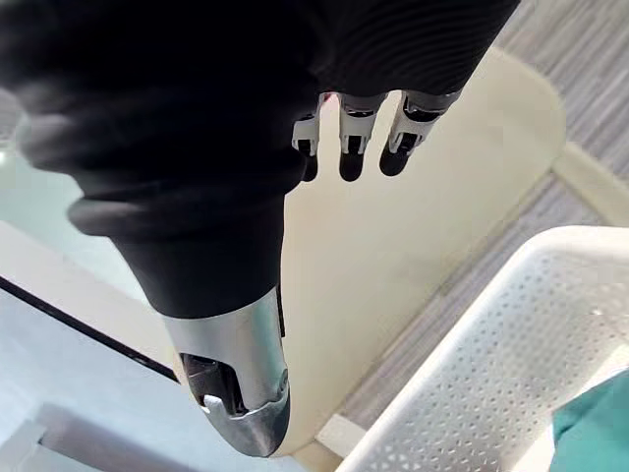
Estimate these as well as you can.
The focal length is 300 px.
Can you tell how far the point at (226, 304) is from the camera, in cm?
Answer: 6.6 centimetres.
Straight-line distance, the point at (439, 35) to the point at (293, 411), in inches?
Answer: The distance is about 11.2 inches.
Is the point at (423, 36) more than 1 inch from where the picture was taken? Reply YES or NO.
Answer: YES.
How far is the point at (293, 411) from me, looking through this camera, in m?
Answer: Depth: 0.268 metres.
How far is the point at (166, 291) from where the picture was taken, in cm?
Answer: The camera is 6.2 centimetres from the point at (166, 291).
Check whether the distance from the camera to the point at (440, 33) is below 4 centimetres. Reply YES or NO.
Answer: NO.
